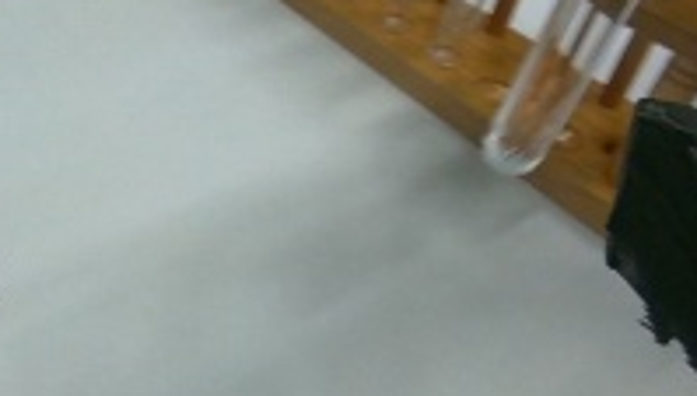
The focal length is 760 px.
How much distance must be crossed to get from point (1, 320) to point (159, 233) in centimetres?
5.9

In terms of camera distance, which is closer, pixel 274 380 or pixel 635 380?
pixel 274 380

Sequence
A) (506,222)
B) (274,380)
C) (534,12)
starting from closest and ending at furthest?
(274,380), (506,222), (534,12)

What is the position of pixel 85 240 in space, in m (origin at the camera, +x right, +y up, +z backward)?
(-0.088, -0.014, -0.248)

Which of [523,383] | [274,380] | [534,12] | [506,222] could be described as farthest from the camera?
[534,12]

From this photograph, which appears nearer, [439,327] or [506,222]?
[439,327]

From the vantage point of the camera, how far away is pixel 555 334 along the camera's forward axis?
266 millimetres

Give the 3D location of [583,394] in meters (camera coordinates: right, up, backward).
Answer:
(0.069, -0.058, -0.252)

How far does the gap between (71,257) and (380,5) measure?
0.195m

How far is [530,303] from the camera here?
27.3cm

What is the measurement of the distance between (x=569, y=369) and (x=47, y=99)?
0.693 ft

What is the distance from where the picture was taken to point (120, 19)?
1.109 ft

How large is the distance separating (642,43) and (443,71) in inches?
3.05

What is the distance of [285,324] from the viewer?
24.4 centimetres

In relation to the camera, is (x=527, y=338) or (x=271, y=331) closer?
(x=271, y=331)

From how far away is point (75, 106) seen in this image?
0.291 metres

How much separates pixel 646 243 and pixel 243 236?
0.599 ft

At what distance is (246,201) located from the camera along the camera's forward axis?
27.6cm

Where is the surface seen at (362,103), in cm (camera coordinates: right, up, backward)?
(0.5, 4.1, -33.0)

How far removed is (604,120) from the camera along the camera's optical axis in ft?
1.086

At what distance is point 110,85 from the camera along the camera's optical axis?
0.304 m

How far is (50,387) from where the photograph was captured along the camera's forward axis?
0.211 meters

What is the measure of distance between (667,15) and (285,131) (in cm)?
14.1
